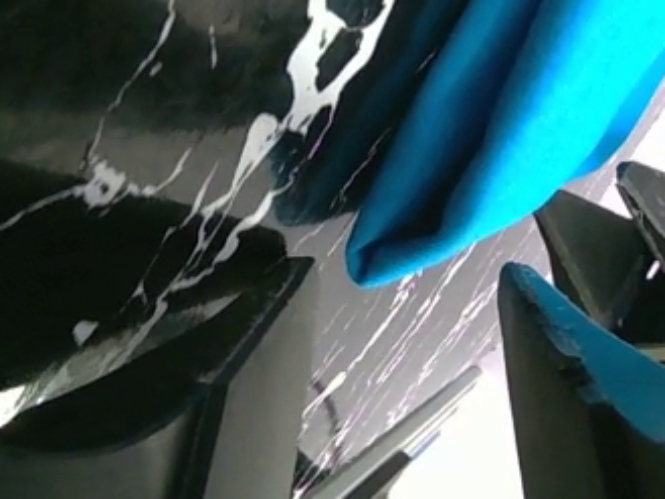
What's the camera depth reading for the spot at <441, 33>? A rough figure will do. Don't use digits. fourteen centimetres
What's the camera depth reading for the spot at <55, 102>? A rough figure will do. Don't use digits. eight centimetres
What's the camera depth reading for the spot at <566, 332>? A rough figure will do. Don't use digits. eleven centimetres
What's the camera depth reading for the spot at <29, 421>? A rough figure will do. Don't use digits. eight centimetres
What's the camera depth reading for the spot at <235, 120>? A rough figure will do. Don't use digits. ten centimetres
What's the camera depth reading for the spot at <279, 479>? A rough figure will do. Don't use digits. fourteen centimetres
